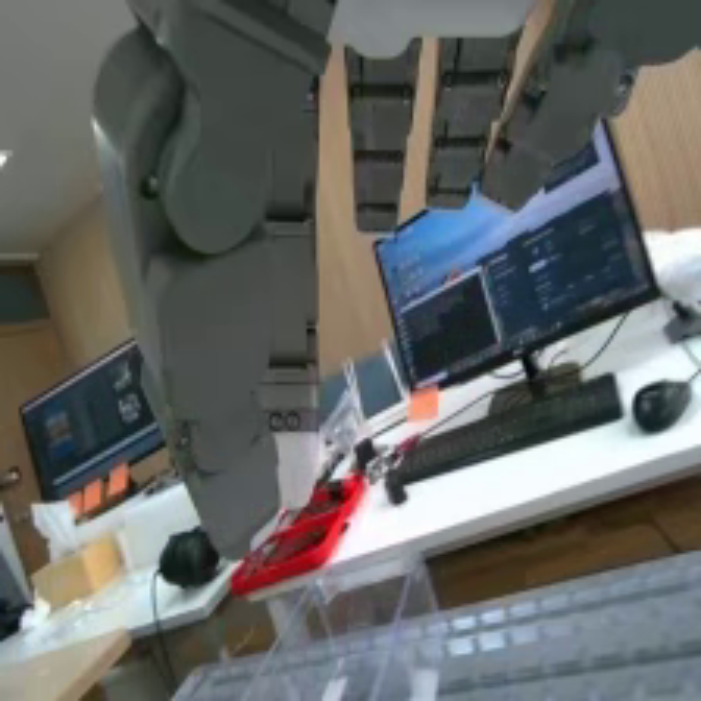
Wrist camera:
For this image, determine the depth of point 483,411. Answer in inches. Depth: 40.3 in.
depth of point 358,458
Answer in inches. Roughly 42.7 in.
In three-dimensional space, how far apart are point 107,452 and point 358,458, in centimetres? Estimated: 130.7 cm.
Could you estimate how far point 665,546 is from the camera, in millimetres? Looks like 1481 mm.
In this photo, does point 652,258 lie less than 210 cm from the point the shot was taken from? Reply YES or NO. YES
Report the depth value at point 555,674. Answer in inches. Roughly 10.7 in from the viewpoint.
